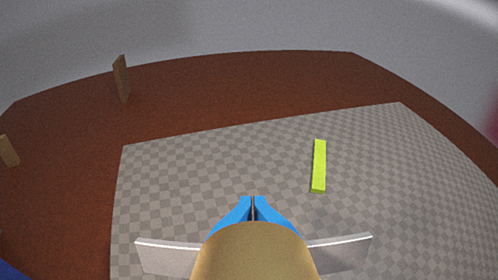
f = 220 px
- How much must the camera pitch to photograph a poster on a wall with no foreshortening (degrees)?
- About 38°
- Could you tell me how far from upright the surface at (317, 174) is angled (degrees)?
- About 89°
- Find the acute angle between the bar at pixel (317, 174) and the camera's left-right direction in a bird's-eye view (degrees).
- About 74°
